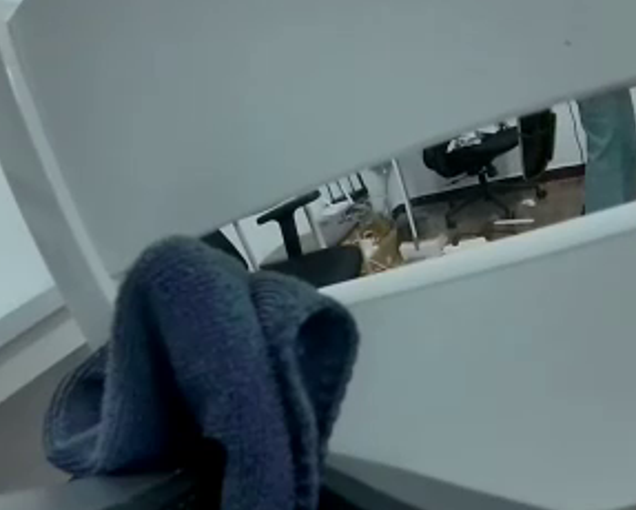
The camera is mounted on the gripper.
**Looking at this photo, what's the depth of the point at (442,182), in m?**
2.5 m

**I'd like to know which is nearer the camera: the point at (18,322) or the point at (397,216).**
the point at (18,322)

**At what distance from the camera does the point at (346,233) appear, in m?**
1.3 m

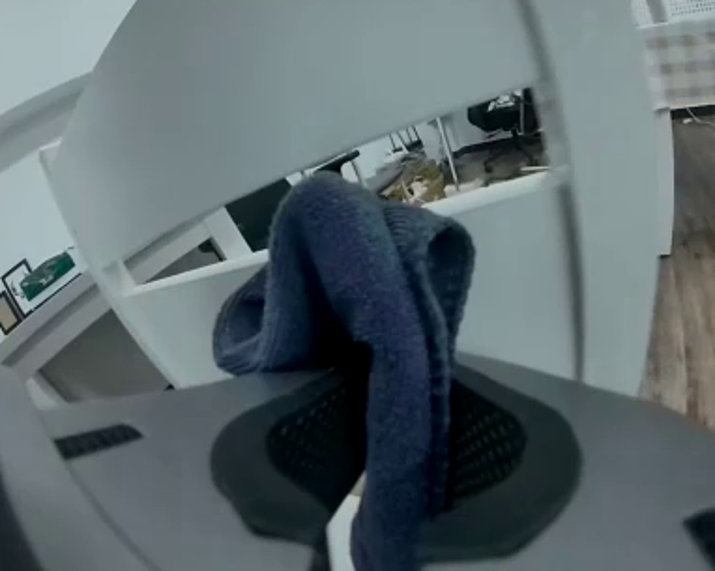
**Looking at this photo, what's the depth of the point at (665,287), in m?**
0.6 m

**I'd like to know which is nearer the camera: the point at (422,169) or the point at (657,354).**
the point at (657,354)

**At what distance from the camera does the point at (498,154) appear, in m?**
1.9 m

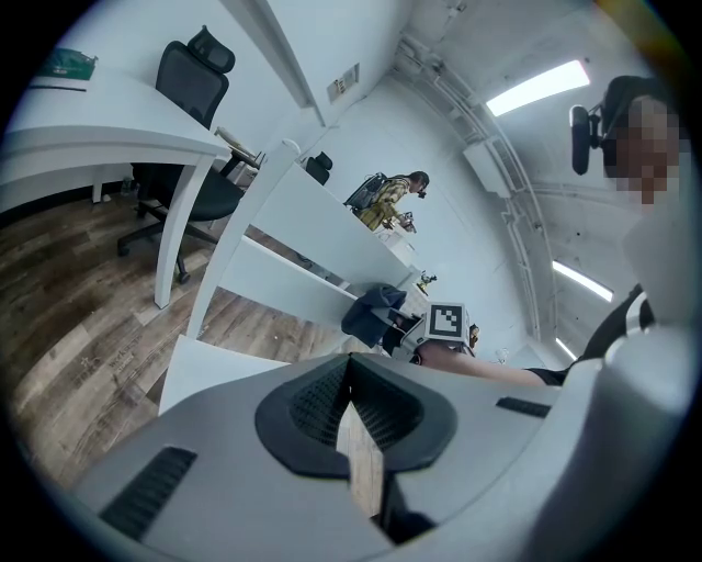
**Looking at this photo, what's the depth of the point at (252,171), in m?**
1.4 m

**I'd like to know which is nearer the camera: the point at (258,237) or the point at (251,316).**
the point at (251,316)

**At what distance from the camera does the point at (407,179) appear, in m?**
1.4 m

